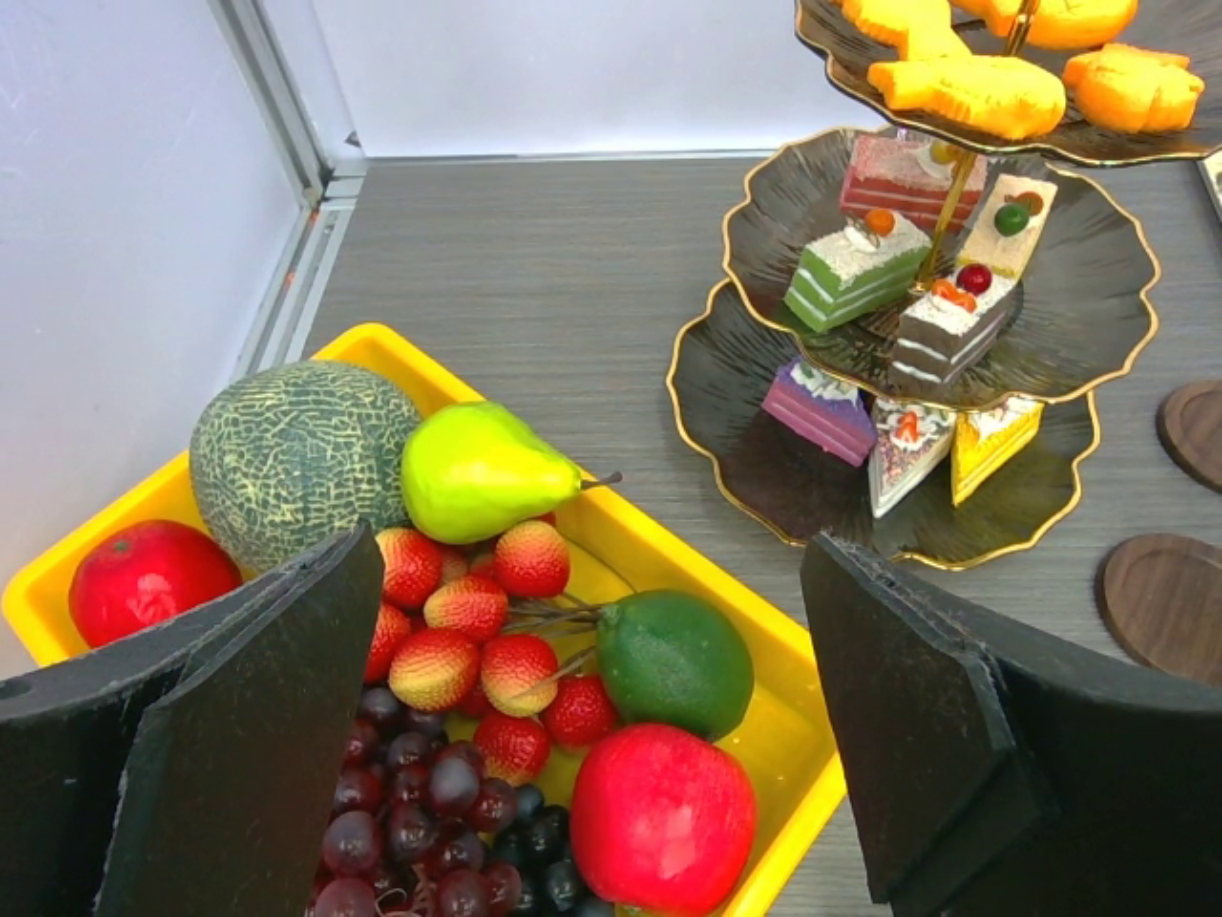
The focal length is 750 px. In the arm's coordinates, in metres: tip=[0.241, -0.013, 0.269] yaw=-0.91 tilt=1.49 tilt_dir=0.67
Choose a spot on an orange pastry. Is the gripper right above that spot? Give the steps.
Orange pastry: pixel (1003, 96)
Spot straight below the gripper: (626, 772)
Gap right in the picture ≈ 0.129 m
Gap up in the picture ≈ 0.162 m
Picture right, in the arm's axes = (cos(yaw), sin(yaw)) = (cos(-0.91), sin(-0.91)) = (0.614, -0.790)
Picture up, in the arm's axes = (-sin(yaw), cos(yaw)) = (0.790, 0.614)
Move = gap right × picture right + gap up × picture up = 0.129 × (0.614, -0.790) + 0.162 × (0.790, 0.614) = (0.207, -0.002) m
Goal = tip + move = (0.241, -0.013) + (0.207, -0.002) = (0.448, -0.015) m
Distance to move = √(0.207² + (-0.002)²) = 0.207 m
Lined up (within 0.02 m)? 0.207 ≥ 0.02, so no
